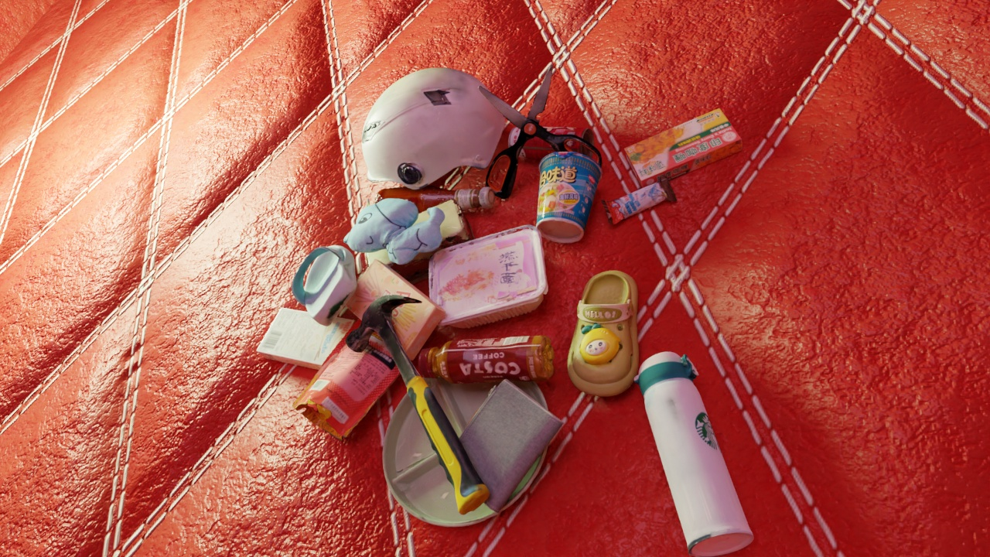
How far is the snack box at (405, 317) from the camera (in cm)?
101.7
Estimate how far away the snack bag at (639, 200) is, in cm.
104.2
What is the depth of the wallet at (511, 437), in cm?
85.3
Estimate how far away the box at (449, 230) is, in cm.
111.1
